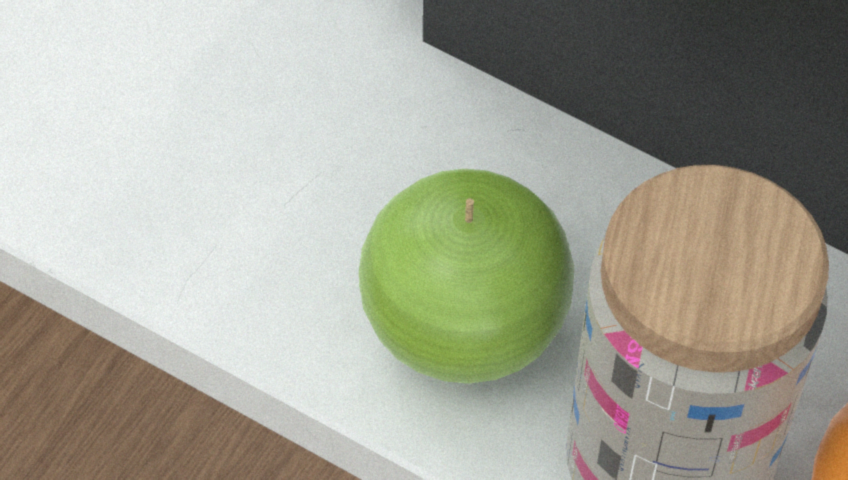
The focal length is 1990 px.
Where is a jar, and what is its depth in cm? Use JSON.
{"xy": [697, 330], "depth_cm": 54.8}
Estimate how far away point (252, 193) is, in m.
0.73
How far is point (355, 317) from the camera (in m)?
0.70
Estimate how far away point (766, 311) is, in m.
0.55
